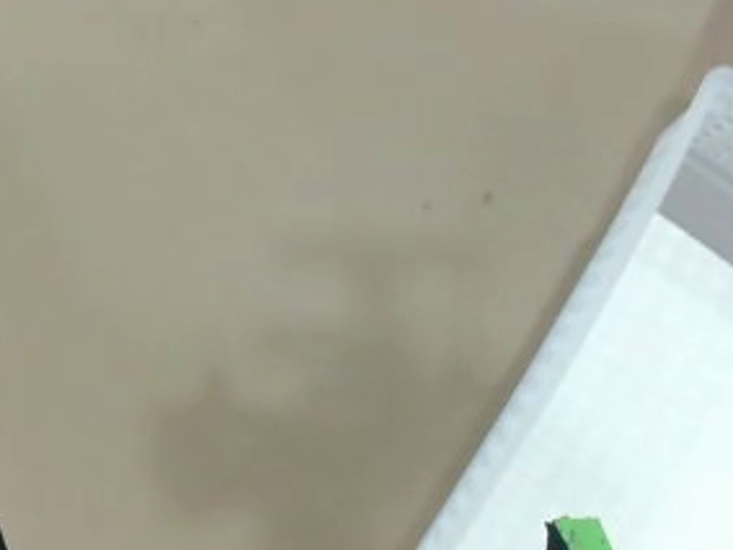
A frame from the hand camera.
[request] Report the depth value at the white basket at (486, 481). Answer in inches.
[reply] 13.9
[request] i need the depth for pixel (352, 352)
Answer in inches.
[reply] 15.6
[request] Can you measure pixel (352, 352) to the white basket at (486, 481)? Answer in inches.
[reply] 3.3
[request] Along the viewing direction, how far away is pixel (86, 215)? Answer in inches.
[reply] 15.6
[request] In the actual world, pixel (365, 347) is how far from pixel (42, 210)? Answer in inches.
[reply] 6.0
